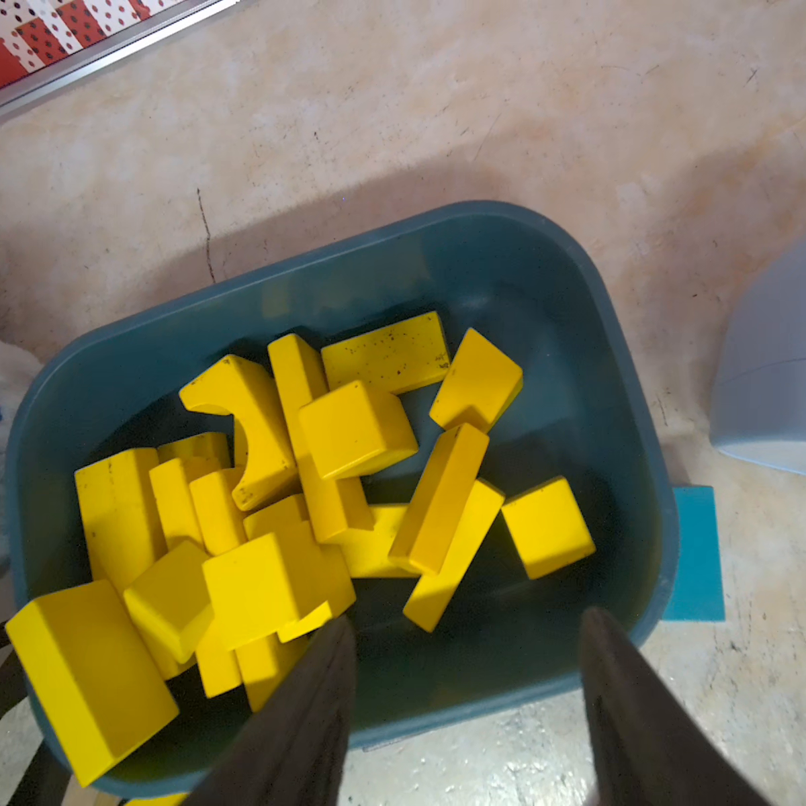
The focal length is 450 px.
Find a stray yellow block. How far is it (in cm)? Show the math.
Position in the image: (83, 656)
Edge pixels: (49, 594), (131, 751)
Apparent size = √((131 − 49)² + (751 − 594)²) = 177 px
Physical size ≈ 6.0 cm
Depth = focal length × physical size ÷ apparent size = 450 × 6.0 ÷ 177 = 15.3 cm
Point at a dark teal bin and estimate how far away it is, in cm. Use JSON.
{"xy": [477, 261], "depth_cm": 19.7}
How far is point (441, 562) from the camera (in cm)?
18.1
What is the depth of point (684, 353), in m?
0.221
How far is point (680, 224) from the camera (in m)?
0.230
